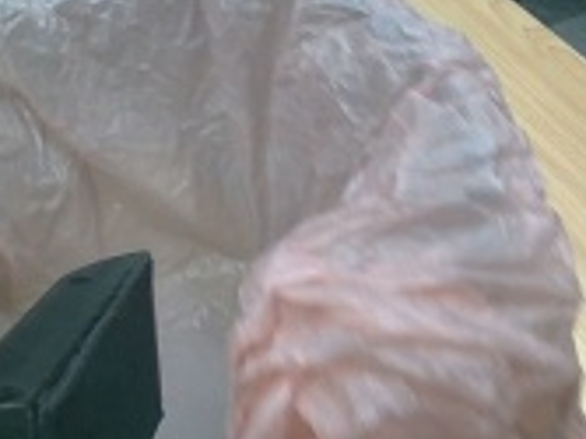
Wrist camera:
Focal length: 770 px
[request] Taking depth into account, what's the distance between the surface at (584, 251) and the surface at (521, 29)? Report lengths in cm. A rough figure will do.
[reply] 24
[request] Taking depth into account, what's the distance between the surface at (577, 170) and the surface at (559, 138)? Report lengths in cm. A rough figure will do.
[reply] 3
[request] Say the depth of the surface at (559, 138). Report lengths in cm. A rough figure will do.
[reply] 57
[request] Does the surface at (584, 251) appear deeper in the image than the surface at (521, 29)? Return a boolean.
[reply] false
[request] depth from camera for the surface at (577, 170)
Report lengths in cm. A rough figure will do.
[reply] 55
